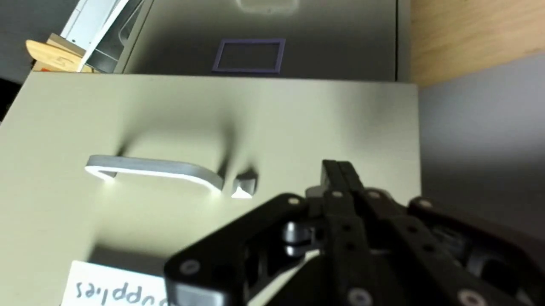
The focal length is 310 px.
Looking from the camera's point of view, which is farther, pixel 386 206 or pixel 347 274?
pixel 386 206

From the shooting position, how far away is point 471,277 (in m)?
0.074

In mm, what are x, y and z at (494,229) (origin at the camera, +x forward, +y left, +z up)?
(103, -72, -25)

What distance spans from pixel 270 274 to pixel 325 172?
0.062 meters

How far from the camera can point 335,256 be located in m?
0.085

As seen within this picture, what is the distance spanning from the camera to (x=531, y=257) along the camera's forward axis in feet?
0.290

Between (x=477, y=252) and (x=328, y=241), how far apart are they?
49 mm

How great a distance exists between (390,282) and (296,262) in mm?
49

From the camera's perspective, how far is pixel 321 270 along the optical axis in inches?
3.01

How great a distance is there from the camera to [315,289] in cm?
7.1

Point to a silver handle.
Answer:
(153,167)

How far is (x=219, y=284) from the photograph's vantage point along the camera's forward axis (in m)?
0.090

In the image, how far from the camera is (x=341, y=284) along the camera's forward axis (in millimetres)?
72

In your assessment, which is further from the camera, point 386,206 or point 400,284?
point 386,206

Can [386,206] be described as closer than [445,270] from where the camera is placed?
No

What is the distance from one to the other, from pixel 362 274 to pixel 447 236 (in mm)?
48

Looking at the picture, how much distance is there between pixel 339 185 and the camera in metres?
0.144

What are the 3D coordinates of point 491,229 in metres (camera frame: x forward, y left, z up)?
(0.102, -0.071, -0.025)
